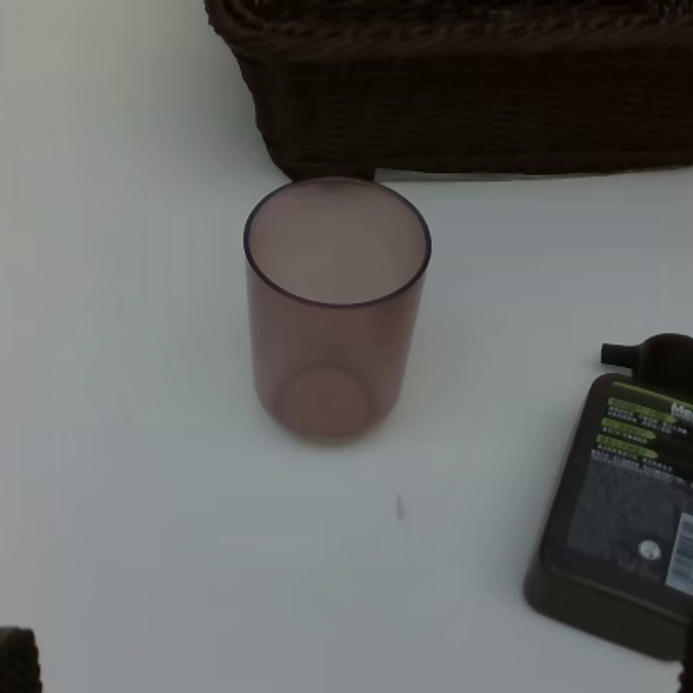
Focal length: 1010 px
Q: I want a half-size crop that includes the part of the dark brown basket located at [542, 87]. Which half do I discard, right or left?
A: left
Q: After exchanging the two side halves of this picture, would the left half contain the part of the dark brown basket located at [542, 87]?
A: yes
